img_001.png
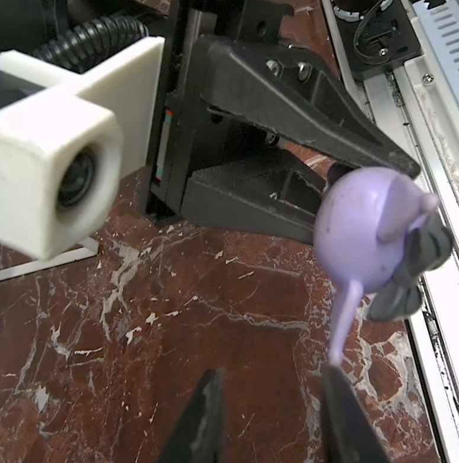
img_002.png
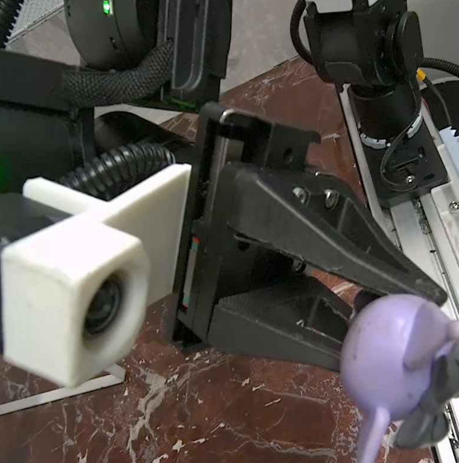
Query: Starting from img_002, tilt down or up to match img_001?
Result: Down
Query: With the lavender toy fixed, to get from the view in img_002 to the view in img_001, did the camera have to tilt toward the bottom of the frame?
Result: Yes
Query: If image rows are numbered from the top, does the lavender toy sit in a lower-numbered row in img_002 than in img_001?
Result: No
